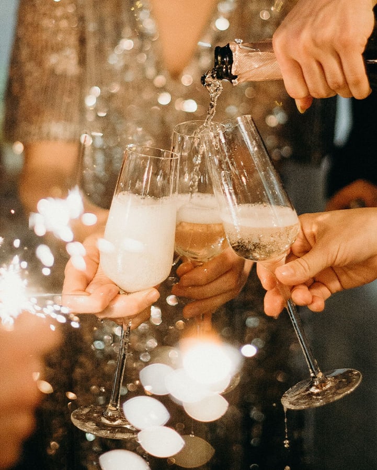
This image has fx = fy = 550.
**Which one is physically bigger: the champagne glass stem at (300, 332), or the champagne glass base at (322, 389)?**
The champagne glass stem.

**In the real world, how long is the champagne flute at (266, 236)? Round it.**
0.21 meters.

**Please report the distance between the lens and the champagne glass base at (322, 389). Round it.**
0.41 meters.

